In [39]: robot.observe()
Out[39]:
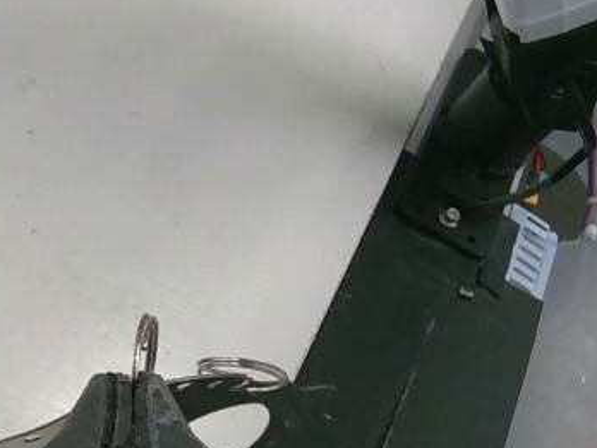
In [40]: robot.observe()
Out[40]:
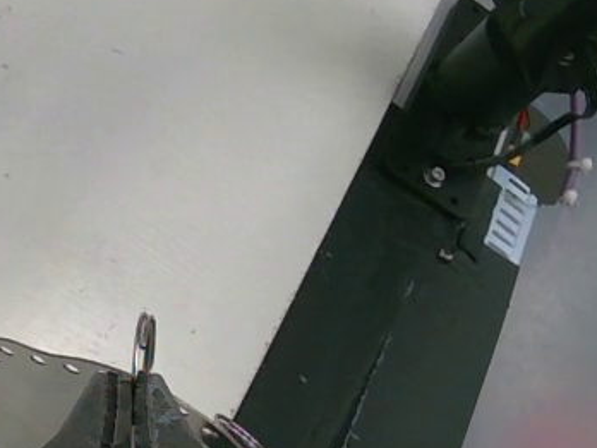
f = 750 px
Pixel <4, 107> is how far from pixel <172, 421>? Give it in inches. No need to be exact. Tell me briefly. Going straight from pixel <172, 421> to pixel <4, 107> covers 13 inches.
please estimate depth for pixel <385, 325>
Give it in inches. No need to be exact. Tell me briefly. Along the camera's viewing axis, pixel <385, 325> is 18 inches out.
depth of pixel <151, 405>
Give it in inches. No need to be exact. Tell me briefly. The camera's distance to pixel <151, 405> comes out to 5 inches.
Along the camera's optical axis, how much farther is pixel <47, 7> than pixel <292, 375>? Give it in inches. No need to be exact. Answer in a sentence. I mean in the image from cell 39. The offset in depth of pixel <47, 7> relative to pixel <292, 375> is 3 inches.
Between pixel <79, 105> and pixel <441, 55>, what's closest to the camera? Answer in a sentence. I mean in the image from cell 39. Comparing pixel <79, 105> and pixel <441, 55>, the smaller distance from the camera belongs to pixel <79, 105>.
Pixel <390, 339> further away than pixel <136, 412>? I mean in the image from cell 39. yep
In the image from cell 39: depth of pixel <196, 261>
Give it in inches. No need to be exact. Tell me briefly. The camera's distance to pixel <196, 261> comes out to 17 inches.
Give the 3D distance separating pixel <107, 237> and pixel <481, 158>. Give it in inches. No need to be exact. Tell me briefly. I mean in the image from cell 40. As the crow flies, pixel <107, 237> to pixel <481, 158> is 11 inches.
